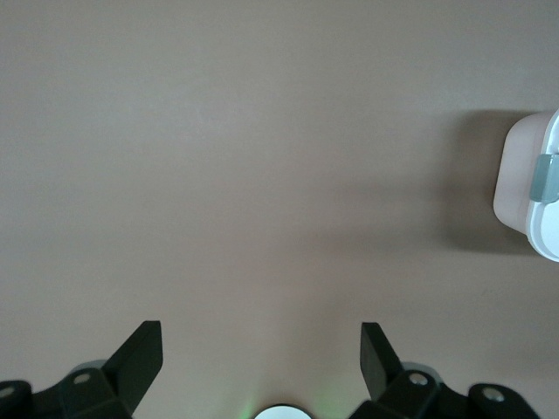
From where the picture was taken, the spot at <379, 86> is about 58cm away.
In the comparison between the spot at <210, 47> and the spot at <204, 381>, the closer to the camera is the spot at <210, 47>.
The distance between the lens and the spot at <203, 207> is 63cm.
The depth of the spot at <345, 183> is 62cm.
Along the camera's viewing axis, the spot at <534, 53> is 56cm out.
